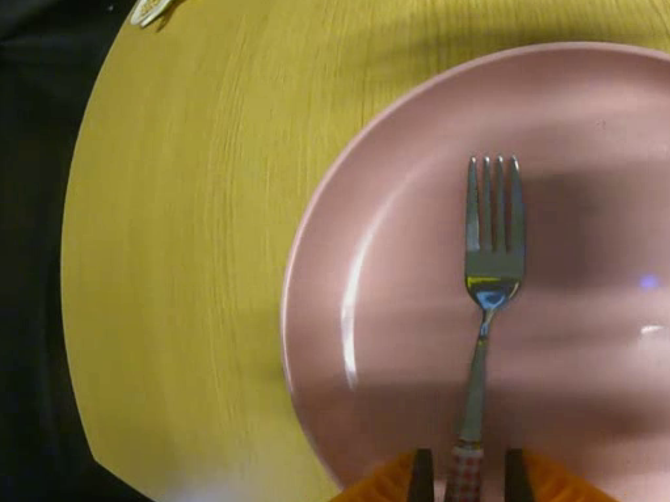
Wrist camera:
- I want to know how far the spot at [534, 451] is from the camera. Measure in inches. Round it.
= 5
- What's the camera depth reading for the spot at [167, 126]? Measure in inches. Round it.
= 11
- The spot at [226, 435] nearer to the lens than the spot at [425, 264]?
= No.
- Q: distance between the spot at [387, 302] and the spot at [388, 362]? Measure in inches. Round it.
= 1
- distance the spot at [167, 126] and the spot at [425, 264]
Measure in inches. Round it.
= 9
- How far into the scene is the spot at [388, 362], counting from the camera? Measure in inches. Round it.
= 6
